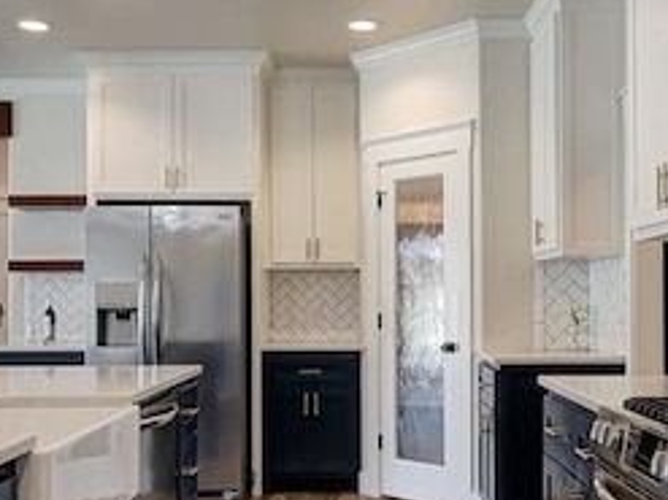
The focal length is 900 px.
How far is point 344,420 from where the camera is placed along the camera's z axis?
213 inches

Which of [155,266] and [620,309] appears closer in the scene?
[620,309]

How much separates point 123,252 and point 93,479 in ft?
11.5

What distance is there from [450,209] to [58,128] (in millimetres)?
2877

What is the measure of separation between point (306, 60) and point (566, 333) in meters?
2.36

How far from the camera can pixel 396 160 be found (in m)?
5.36

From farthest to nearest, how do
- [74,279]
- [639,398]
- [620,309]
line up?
1. [74,279]
2. [620,309]
3. [639,398]

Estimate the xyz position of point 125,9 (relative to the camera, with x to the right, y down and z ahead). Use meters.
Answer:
(-1.08, -1.24, 4.84)

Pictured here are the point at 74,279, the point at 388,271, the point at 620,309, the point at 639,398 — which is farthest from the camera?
the point at 74,279

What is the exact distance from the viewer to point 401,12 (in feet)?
15.7

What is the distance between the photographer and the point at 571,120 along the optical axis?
4372 millimetres

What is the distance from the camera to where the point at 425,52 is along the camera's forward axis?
17.1 ft

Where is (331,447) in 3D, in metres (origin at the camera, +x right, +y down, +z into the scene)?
(-0.01, 1.21, 5.42)

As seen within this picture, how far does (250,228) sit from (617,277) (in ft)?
7.53

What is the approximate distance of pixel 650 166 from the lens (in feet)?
9.03

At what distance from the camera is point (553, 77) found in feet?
14.6

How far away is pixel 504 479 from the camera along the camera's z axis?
160 inches

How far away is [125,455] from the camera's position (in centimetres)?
235

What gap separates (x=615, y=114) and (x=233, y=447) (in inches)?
111

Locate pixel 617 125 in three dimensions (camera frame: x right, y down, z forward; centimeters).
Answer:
(138, -59, 434)

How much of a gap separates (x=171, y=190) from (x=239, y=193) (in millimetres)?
419

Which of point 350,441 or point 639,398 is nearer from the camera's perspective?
point 639,398
